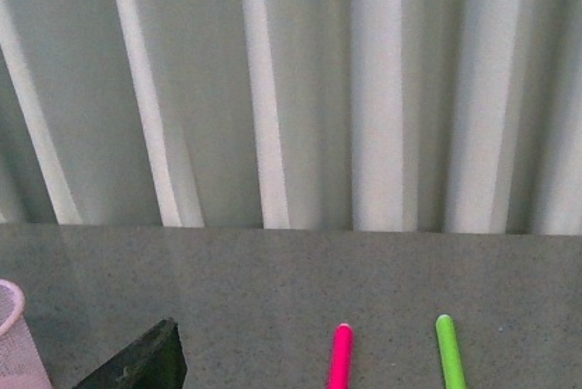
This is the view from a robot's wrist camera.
Operator: Say whether the pink pen is less than 30 inches from the pincer tips. Answer yes or no.
Robot: yes
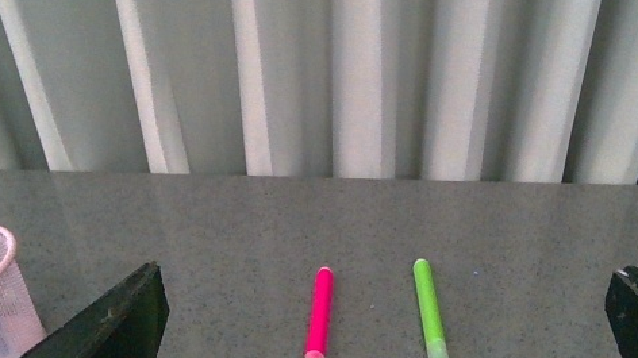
Operator: Say whether the pink pen is less than 30 inches from the pincer tips. Answer yes or no.
Robot: yes
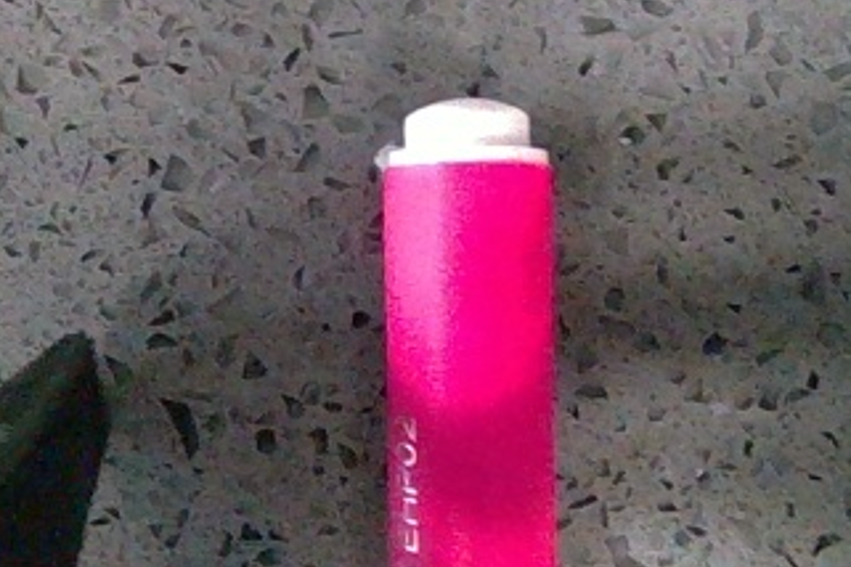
Operator: Say whether the pink pen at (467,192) is less than 0.4 inches from the pincer tips. Answer yes or no.
Robot: no
